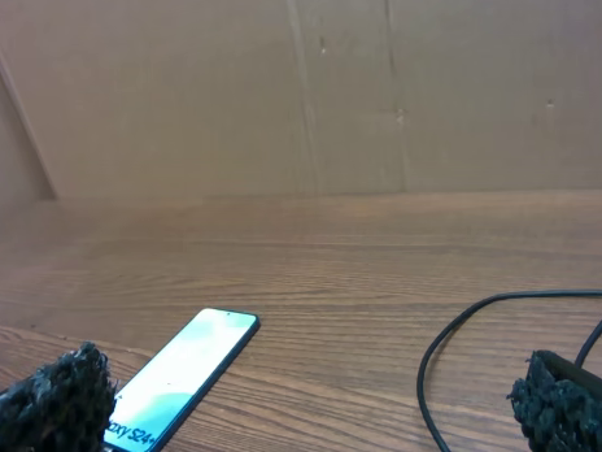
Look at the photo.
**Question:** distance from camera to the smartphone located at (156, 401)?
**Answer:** 33.9 centimeters

